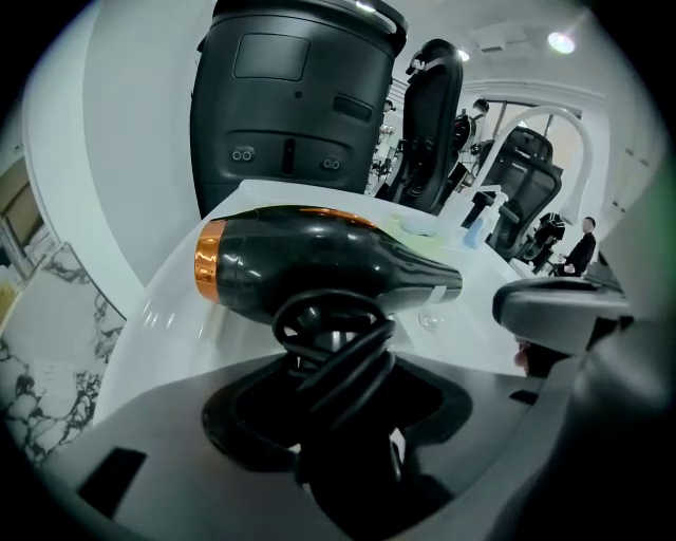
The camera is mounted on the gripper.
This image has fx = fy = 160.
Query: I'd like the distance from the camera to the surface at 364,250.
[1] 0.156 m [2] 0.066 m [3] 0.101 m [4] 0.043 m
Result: 3
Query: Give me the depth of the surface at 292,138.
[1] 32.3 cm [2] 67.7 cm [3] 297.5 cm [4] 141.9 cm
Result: 1
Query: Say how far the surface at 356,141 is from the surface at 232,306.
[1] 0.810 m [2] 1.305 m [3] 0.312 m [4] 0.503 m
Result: 4
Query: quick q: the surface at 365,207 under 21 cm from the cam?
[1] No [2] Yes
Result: 1
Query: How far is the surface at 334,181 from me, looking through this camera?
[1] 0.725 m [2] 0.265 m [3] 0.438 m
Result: 3
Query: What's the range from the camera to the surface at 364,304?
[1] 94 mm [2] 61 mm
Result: 1
